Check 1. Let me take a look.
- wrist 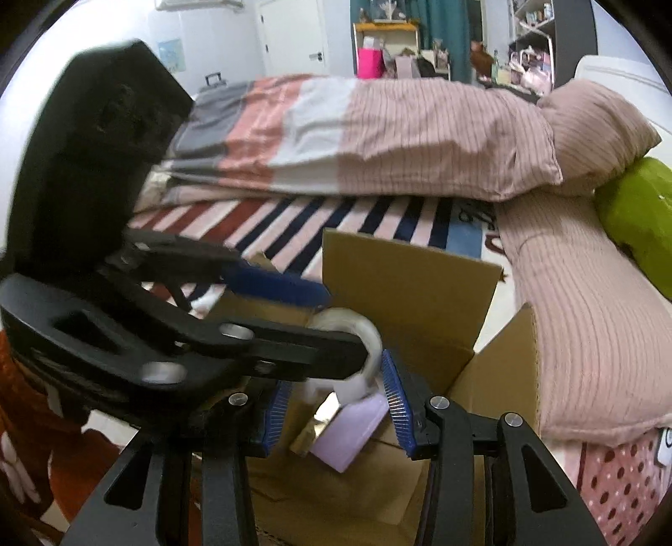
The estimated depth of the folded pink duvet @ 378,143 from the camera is forty-three centimetres.
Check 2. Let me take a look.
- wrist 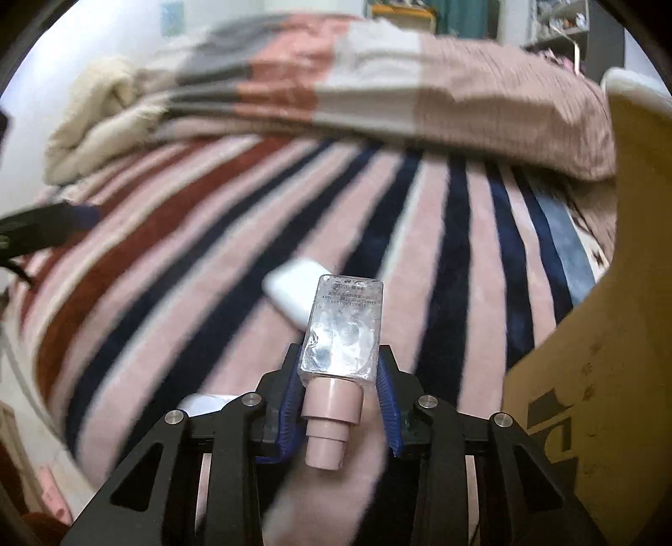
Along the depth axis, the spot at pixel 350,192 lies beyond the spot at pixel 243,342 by twelve centimetres.
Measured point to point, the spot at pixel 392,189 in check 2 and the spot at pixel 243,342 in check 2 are twenty-three centimetres apart.
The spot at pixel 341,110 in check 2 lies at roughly thirty-five centimetres from the camera.
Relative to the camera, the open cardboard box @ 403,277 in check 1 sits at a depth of eighteen centimetres.
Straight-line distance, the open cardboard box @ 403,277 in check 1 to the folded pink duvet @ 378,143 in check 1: thirty-seven centimetres.
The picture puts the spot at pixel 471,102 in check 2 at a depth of twenty-seven centimetres.
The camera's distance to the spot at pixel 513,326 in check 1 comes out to thirteen centimetres.
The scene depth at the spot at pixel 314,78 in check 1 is fifty-six centimetres.
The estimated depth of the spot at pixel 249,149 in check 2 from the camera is thirty-six centimetres.
